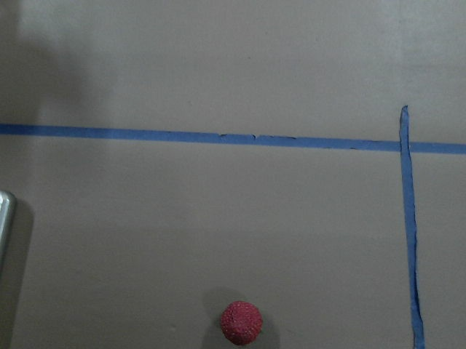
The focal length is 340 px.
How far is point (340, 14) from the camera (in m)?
0.329
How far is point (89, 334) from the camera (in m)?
0.264
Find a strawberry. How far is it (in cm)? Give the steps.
Location: (242, 319)
Endpoints: (224, 312), (258, 333)
Span in the image = sqrt((258 - 224)^2 + (333 - 312)^2) = 40 px
Physical span: about 2.9 cm
Depth = focal length * physical span / span in the image = 340 * 2.9 / 40 = 24.6 cm
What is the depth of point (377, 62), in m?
0.319
